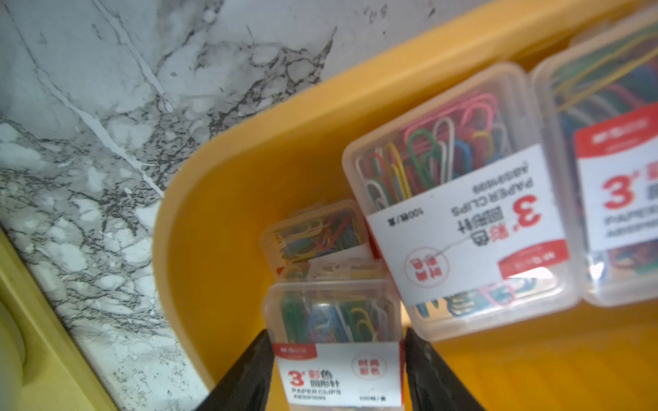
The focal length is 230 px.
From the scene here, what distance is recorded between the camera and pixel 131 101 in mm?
117

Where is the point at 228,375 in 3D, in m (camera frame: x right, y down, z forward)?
(-0.032, 0.046, 0.068)

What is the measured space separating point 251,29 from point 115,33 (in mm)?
68

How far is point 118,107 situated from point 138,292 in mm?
113

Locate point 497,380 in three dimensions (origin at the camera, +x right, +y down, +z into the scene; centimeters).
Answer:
(8.7, 8.7, 12.5)

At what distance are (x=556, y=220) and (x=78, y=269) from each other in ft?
0.845

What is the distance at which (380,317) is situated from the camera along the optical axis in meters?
0.077

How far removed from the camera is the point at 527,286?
0.064 m

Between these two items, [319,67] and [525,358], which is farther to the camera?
[525,358]

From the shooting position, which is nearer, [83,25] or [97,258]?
[83,25]

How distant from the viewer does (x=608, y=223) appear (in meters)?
0.058

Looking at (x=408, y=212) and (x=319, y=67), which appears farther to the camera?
(x=319, y=67)

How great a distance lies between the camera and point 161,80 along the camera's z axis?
0.368 feet

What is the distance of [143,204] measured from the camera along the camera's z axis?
0.136 meters

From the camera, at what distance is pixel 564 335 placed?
122 millimetres

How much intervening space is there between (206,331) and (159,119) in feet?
0.335

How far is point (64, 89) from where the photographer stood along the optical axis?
0.120 m

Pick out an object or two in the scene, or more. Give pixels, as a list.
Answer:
- clear rectangular paper-clip case (334, 312)
